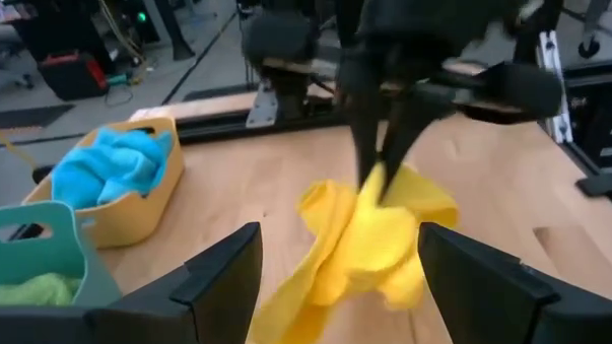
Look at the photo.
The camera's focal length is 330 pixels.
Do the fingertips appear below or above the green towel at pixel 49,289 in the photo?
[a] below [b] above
b
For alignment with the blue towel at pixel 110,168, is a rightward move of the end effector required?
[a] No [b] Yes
a
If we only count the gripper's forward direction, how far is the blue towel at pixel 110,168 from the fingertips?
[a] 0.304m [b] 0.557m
a
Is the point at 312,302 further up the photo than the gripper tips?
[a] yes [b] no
b
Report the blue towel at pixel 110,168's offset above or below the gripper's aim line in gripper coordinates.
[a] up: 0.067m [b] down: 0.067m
b
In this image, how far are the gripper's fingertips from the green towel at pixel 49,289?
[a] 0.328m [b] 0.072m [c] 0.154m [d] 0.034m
a
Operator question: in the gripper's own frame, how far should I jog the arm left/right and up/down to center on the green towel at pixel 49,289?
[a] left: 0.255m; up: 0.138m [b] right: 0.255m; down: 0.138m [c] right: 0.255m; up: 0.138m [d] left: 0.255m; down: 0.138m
d
